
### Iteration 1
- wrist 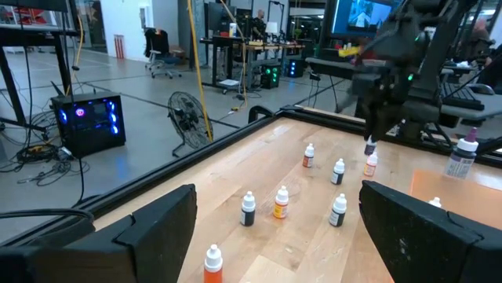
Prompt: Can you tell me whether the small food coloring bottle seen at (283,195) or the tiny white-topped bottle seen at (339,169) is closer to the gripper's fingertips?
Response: The small food coloring bottle

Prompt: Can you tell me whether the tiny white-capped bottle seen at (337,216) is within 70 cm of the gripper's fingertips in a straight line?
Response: Yep


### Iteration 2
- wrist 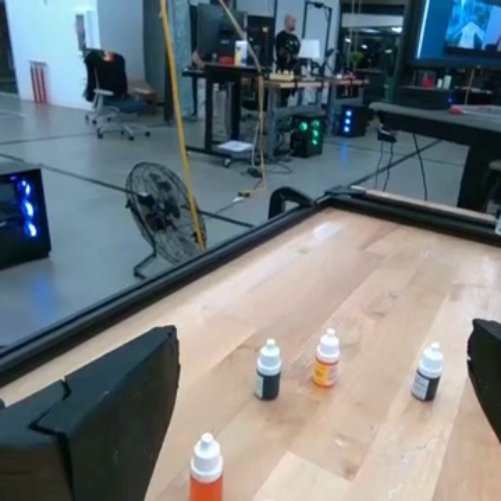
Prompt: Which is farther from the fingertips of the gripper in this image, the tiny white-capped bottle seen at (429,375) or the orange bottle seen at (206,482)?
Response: The tiny white-capped bottle

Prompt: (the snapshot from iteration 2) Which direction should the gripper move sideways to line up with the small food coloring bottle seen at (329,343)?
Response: Right

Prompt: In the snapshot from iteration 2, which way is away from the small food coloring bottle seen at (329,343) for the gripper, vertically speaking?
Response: Up

